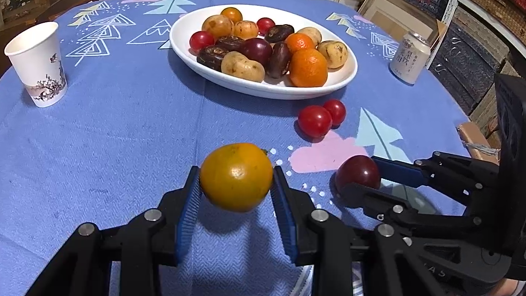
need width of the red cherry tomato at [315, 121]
Close to 31 mm.
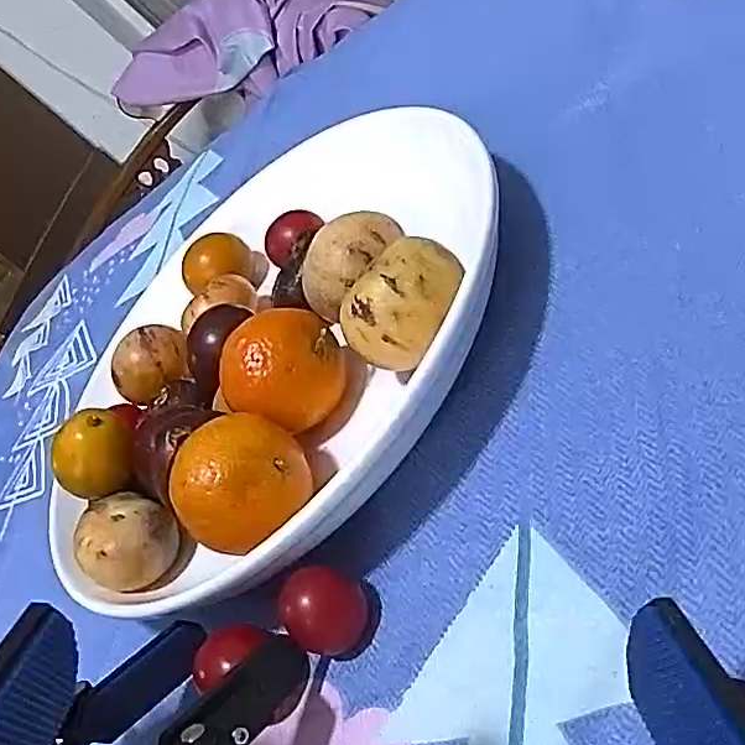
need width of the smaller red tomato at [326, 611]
Close to 29 mm.
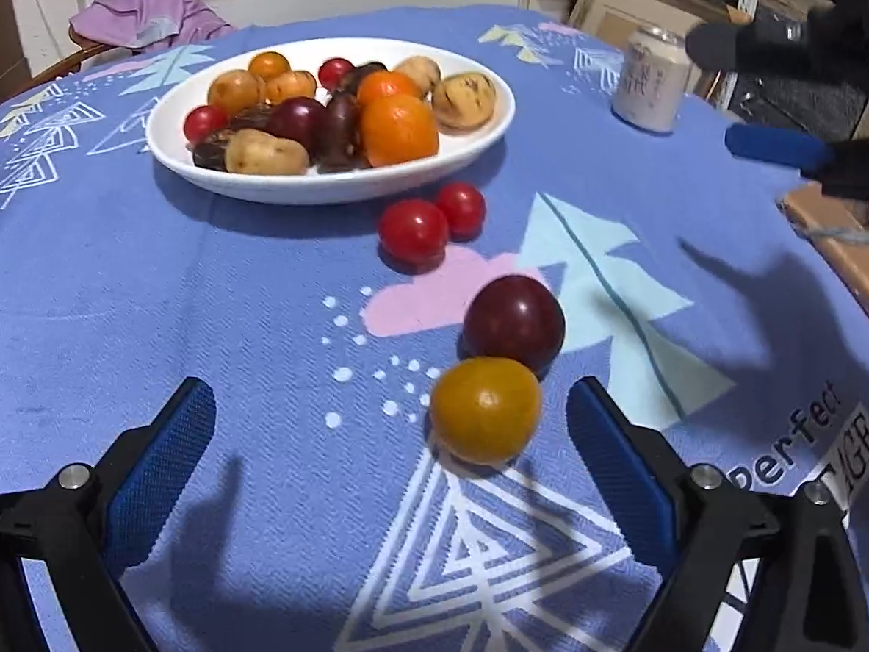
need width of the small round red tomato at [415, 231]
Close to 32 mm.
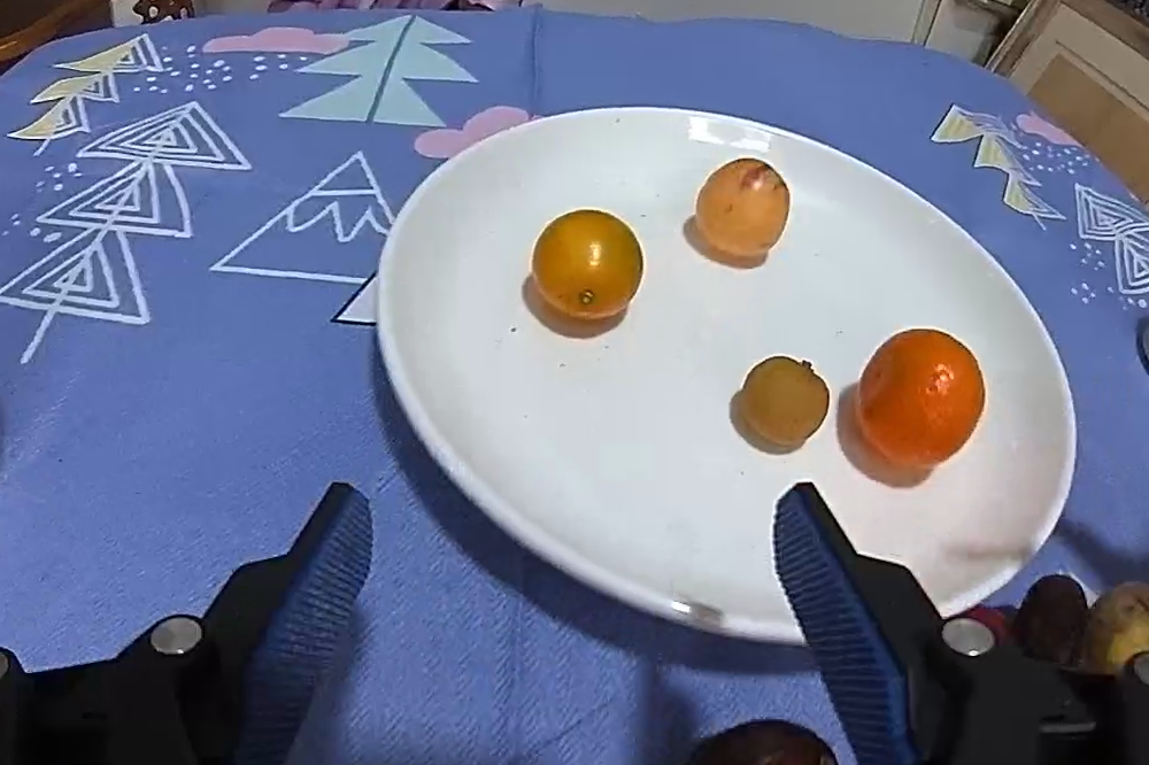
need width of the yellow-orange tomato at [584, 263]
Close to 37 mm.
